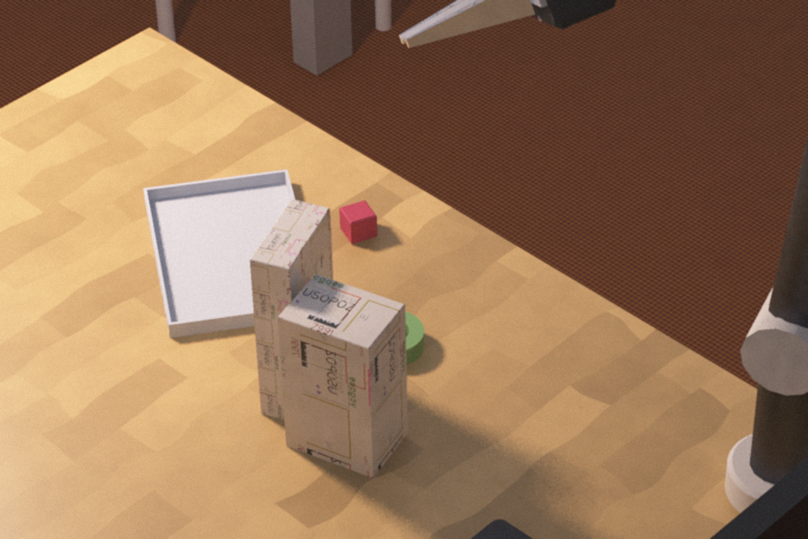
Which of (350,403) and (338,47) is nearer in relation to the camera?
(350,403)

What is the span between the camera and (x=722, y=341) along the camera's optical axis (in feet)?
11.893

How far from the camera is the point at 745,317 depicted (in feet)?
12.028

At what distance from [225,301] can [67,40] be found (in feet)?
6.642

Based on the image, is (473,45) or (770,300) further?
(473,45)

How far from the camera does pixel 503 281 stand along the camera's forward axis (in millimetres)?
2345

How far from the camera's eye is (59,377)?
225.1 centimetres

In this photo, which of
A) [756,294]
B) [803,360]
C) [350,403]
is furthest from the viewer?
[756,294]

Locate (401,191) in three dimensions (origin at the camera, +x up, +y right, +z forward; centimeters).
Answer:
(7.9, -0.2, 245.5)

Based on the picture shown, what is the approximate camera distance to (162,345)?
2.282 meters

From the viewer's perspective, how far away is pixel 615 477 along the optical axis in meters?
2.139

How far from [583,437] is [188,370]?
37.5cm

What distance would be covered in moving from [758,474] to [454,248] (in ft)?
1.446

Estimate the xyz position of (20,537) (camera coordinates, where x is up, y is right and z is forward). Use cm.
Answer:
(-23.2, -33.1, 209.5)

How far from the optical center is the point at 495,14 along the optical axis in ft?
6.513

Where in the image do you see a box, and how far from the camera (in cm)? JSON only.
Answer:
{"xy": [344, 375], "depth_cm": 207.9}

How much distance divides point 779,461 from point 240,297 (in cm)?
56.3

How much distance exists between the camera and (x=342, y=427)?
6.961 ft
